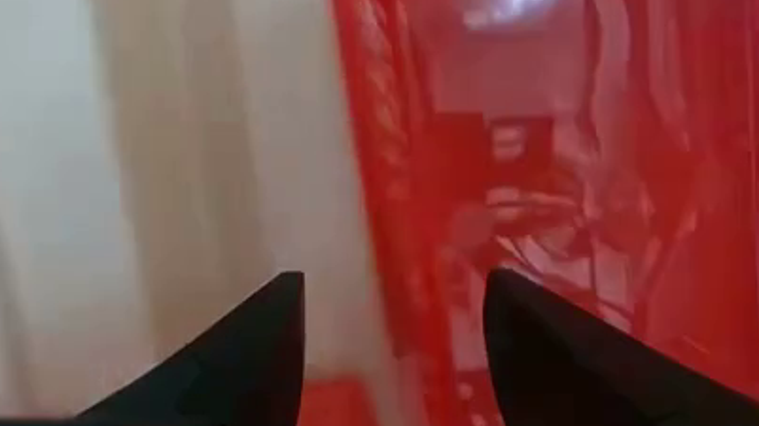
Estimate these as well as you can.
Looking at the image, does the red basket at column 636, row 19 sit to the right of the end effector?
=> yes
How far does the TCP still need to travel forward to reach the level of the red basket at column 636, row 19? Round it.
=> approximately 7 cm
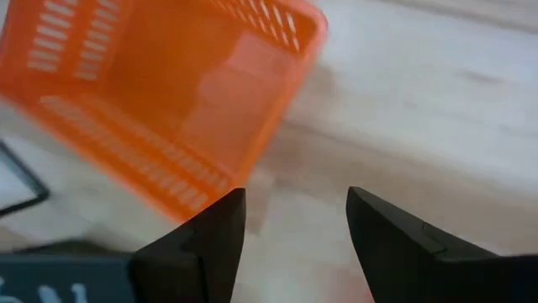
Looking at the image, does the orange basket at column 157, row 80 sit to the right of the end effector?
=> no
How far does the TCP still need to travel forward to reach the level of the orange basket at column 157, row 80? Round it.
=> approximately 10 cm
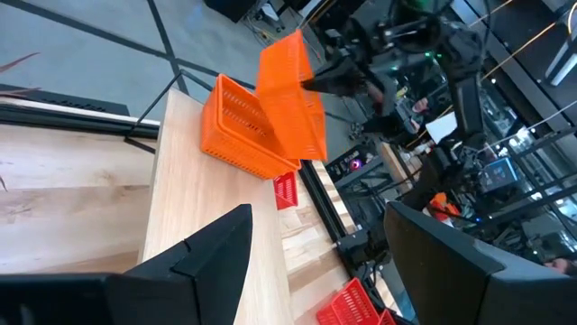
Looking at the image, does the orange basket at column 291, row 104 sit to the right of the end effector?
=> no
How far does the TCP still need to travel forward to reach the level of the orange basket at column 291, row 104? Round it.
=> approximately 30 cm
